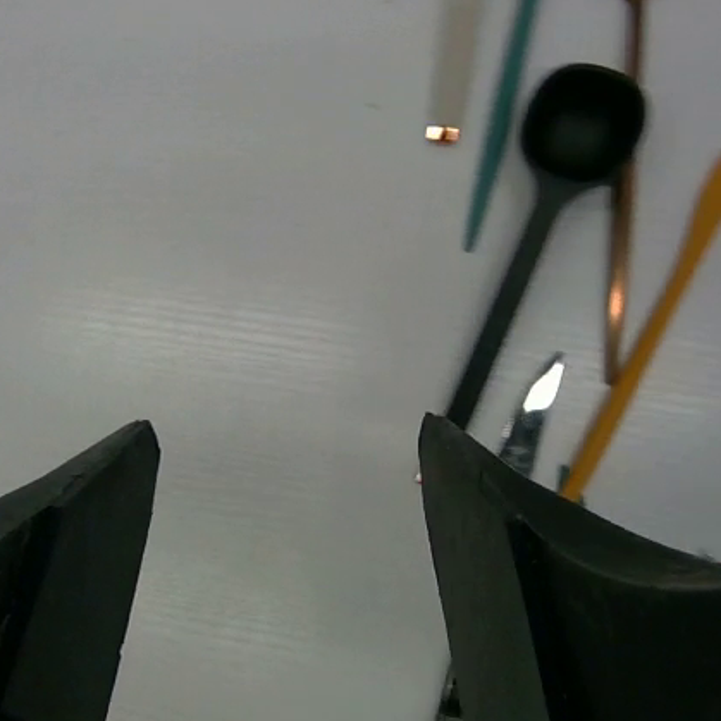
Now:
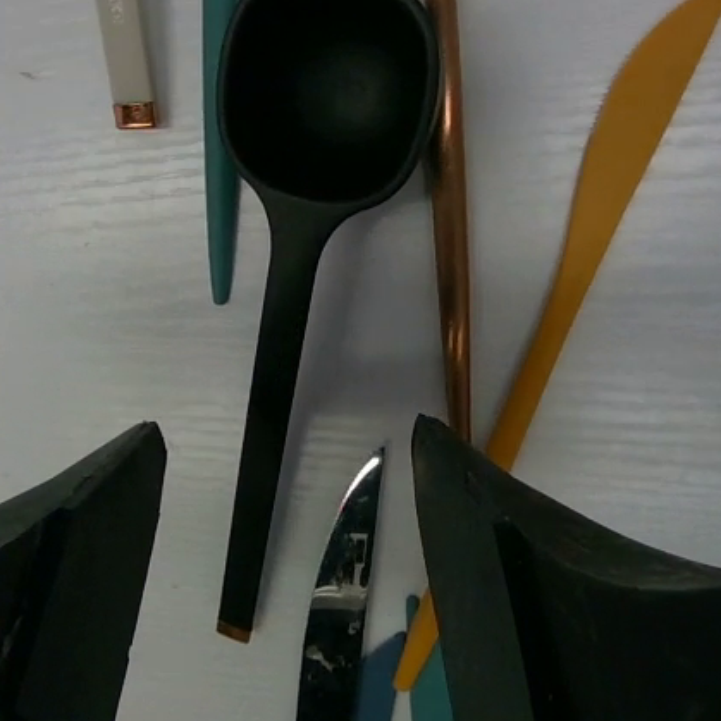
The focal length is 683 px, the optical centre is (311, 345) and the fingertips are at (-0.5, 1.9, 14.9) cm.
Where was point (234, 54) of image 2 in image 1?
[540, 97]
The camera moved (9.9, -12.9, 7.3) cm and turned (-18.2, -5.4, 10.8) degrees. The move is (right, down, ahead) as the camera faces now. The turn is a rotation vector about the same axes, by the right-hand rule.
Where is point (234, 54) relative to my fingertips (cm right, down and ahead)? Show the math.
In image 1: (540, 97)
Lens distortion: small
With the camera's turn undone = (540, 97) rotated by (18.2, 5.4, -10.8) degrees = (584, -268)
Shift in x = 584 - 234 = 350 px
Pixels from centre = 584 - 311 = 273 px
Depth = (focal length × move right - pixels from centre × move ahead) / shift = (683 × 9.9 - 273 × 7.3) / 350 = (6761.7 - 1992.9) / 350 = 4768.8 / 350 = 13.6 cm
Right of the camera = (x - centre x) × depth / focal length = (234 - 311) × 13.6 / 683 = -1.5 cm
Down from the camera = (y - centre y) × depth / focal length = (54 - 345) × 13.6 / 683 = -5.8 cm
Offset = (right, down, depth) - fingertips = (-1.5, -5.8, 13.6) - (-0.5, 1.9, 14.9) = (-1.0, -7.7, -1.3) cm
Would closing now pinch that exact spot? no
